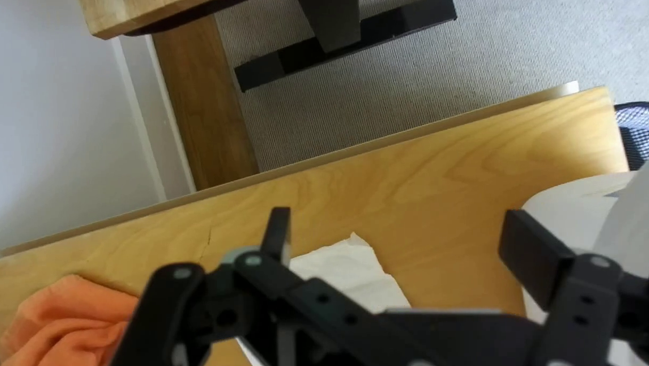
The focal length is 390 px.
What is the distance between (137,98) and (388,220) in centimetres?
93.2

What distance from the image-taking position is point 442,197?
1.427 feet

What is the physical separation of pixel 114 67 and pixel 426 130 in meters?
0.939

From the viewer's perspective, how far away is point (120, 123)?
1.008m

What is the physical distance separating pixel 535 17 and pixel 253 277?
1.252 meters

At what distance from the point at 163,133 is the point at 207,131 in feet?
0.429

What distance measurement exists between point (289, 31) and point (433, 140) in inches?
34.86

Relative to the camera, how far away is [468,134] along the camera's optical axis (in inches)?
16.76

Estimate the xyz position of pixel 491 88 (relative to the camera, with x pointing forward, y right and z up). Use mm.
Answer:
(1119, 475, 269)

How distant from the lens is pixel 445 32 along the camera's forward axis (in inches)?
44.08

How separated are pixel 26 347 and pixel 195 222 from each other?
23.7cm

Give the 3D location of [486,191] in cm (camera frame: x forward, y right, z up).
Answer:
(42.9, 17.6, -0.9)

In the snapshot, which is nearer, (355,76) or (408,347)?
(408,347)

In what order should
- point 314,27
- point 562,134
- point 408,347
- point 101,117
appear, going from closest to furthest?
point 408,347 → point 562,134 → point 314,27 → point 101,117

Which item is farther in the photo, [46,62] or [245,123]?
[245,123]

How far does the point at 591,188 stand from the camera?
36.2 cm

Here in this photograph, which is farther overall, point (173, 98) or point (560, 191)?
point (173, 98)

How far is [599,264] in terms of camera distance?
0.115 m

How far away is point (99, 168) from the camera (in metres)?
0.895

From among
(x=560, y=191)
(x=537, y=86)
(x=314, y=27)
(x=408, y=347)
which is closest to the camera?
(x=408, y=347)

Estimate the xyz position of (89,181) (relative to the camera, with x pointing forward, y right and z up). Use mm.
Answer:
(855, -515, 2)

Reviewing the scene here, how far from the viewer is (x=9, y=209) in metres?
0.667

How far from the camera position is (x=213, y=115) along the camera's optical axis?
1.244 meters
